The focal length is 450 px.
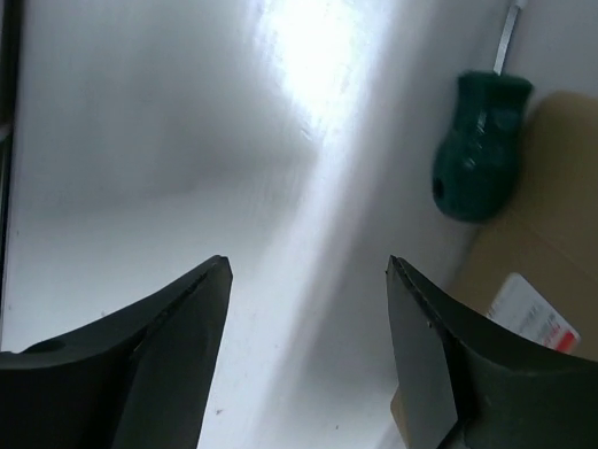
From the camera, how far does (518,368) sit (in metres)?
0.060

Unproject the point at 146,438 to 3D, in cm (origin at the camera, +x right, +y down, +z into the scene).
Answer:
(-2.8, 4.0, 8.6)

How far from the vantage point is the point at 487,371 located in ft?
0.192

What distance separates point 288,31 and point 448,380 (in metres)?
0.126

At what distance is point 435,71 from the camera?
175 millimetres

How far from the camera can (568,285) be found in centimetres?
16.1

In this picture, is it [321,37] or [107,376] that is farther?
[321,37]

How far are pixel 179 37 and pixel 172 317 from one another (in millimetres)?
96

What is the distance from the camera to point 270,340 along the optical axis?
22.7 cm

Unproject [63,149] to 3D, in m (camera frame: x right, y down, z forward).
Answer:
(-0.080, -0.026, 0.158)

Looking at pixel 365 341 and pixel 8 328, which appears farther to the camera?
pixel 365 341

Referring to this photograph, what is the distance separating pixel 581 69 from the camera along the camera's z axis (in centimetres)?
19.0

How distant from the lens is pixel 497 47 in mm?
175

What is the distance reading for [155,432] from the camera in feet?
0.297

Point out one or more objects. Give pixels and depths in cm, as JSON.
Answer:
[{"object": "stubby green-handled screwdriver", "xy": [478, 147], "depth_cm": 17.0}]

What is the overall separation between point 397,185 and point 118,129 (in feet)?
0.376

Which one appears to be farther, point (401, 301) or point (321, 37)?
point (321, 37)

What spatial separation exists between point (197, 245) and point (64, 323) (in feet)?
0.212
